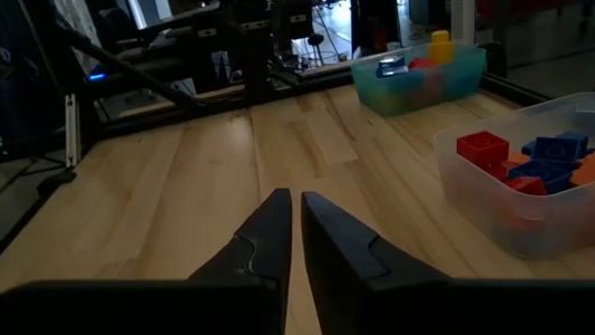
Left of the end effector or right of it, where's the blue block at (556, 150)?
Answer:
Right
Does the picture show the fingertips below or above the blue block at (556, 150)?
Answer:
Below
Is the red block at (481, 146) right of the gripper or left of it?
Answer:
Right
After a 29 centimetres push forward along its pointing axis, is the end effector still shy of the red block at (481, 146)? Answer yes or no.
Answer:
No
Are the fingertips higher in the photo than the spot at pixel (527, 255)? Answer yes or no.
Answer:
Yes
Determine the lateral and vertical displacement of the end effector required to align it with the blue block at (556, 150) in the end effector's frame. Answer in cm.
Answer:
Right: 25.0 centimetres and down: 6.4 centimetres
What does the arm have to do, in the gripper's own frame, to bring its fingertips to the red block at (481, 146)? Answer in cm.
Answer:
Right: 20.0 centimetres, down: 7.2 centimetres and forward: 23.1 centimetres
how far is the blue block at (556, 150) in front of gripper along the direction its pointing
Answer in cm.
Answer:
20.4 centimetres
